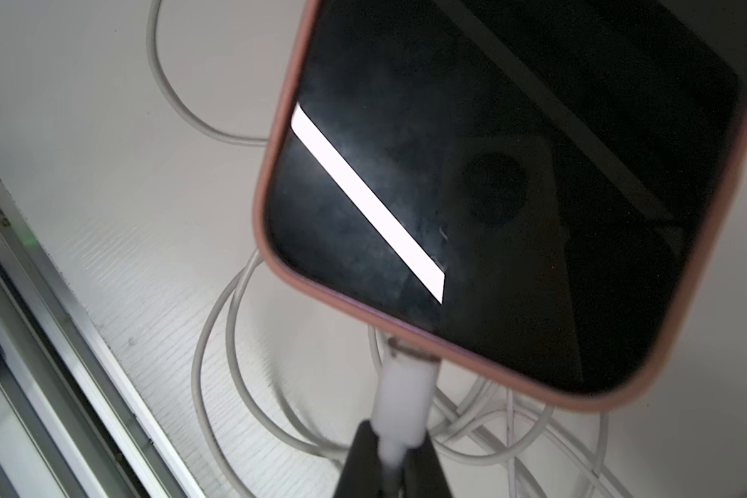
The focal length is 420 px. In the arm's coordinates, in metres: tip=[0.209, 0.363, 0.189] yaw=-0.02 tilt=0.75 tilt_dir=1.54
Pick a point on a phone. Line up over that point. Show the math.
Phone: pixel (529, 97)
Spot straight below the gripper: (391, 376)
Gap right in the image ≈ 0.022 m
Gap up in the image ≈ 0.060 m
Image right, in the arm's axes = (cos(yaw), sin(yaw)) = (cos(-0.02), sin(-0.02)) = (1.000, -0.020)
Image up, in the arm's axes = (-sin(yaw), cos(yaw)) = (0.020, 1.000)
Move = gap right × image right + gap up × image up = 0.022 × (1.000, -0.020) + 0.060 × (0.020, 1.000) = (0.023, 0.060) m
Goal = tip + move = (0.209, 0.363) + (0.023, 0.060) = (0.232, 0.423) m
Distance to move = √(0.023² + 0.060²) = 0.064 m
Lined up before the move (within 0.02 m)? 0.064 ≥ 0.02, so no
